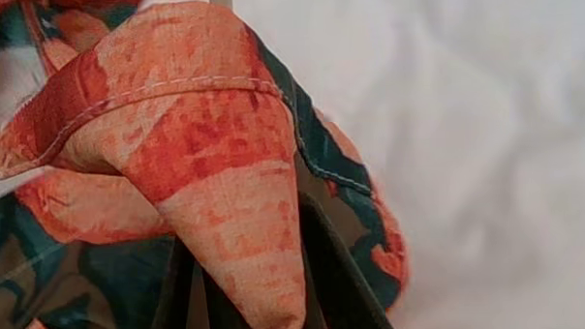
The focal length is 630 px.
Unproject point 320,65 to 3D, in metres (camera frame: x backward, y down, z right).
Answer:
(-0.279, -0.042, 0.011)

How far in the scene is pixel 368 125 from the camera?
0.883ft

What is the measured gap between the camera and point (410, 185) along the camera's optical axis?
258 millimetres

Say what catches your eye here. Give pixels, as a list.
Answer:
- shirt (200,126)

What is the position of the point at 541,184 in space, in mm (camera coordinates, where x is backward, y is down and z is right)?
(-252, 8, 93)

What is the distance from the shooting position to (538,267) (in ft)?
0.80

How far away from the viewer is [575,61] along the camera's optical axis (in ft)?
0.87

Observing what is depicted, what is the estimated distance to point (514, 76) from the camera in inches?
10.40

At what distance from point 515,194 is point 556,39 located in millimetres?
65

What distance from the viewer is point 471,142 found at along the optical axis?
0.26 m

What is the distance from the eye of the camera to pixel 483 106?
0.860ft

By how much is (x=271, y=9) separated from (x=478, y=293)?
0.488 ft

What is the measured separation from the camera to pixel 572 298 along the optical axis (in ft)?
0.79
